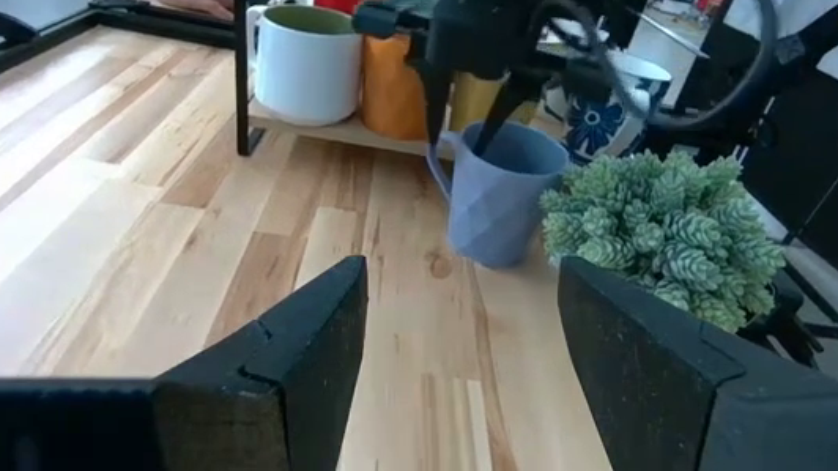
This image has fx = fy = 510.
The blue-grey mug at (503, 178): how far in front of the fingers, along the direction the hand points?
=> Roughly 27.0 cm ahead of the tips.
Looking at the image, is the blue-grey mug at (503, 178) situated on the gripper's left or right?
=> Right, that's it.
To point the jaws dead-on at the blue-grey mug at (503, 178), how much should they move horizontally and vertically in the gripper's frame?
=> Move the gripper 4.9 cm right and 6.7 cm down.
